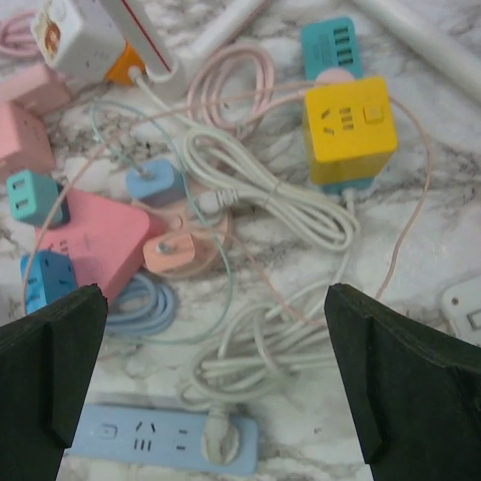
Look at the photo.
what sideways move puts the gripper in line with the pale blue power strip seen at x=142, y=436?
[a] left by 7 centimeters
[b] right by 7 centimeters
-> [a] left by 7 centimeters
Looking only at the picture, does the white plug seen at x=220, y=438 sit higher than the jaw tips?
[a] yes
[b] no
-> [b] no
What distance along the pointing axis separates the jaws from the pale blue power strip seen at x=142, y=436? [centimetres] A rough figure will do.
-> 1 centimeter
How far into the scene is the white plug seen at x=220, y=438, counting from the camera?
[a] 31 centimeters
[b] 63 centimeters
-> [a] 31 centimeters
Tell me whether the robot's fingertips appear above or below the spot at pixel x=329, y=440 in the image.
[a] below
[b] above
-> [b] above
